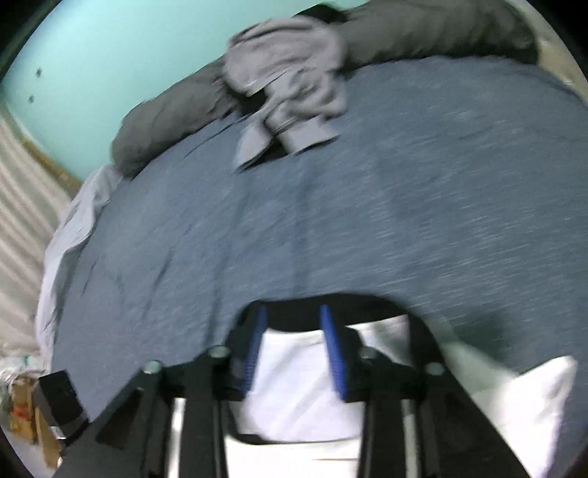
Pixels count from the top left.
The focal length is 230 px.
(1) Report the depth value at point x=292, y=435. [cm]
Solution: 15.3 centimetres
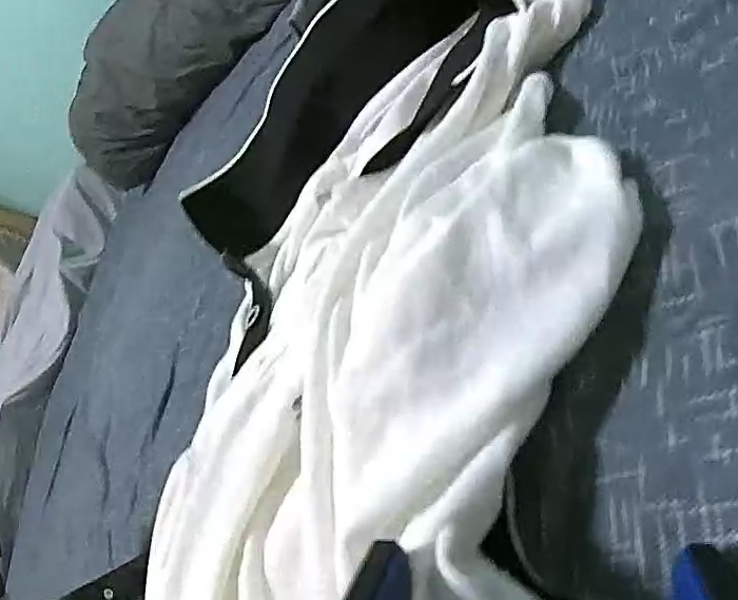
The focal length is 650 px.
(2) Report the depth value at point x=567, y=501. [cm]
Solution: 14.2 centimetres
